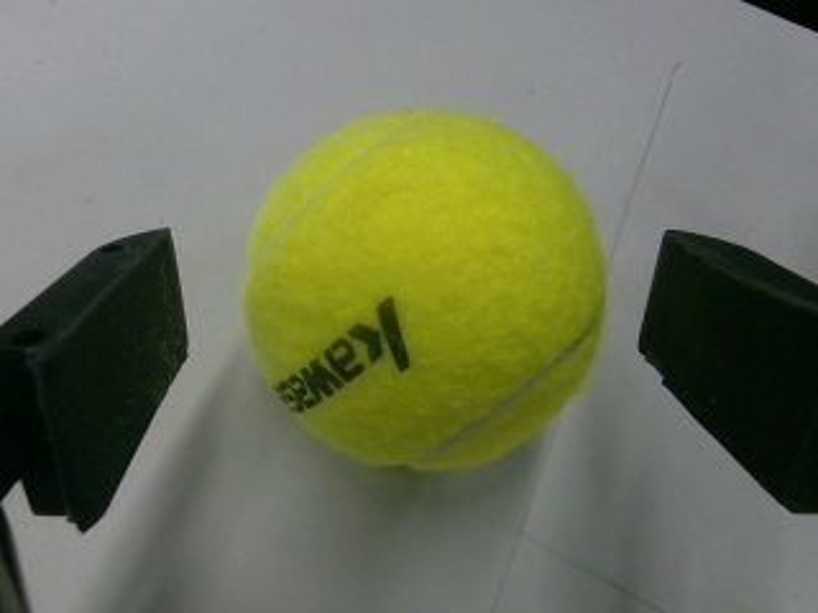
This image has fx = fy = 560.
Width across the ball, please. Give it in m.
0.058 meters
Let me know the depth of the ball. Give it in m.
0.076 meters
